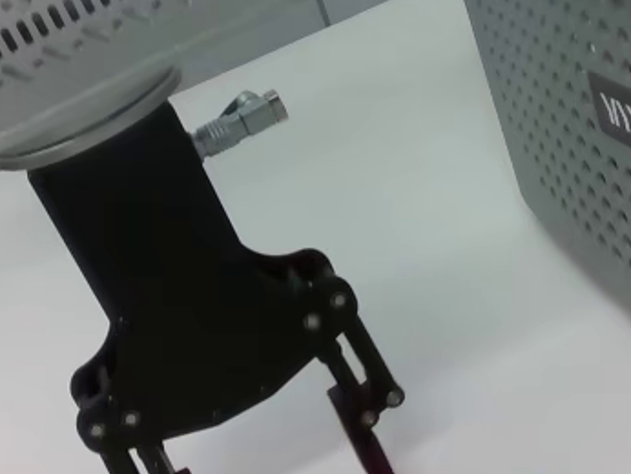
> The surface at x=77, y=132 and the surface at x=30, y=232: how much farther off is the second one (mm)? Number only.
354
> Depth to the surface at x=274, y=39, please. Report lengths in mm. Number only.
830
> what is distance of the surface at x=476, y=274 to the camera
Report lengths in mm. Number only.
451
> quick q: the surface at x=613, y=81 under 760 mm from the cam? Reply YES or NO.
YES.
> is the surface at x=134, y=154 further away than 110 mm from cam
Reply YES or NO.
YES.
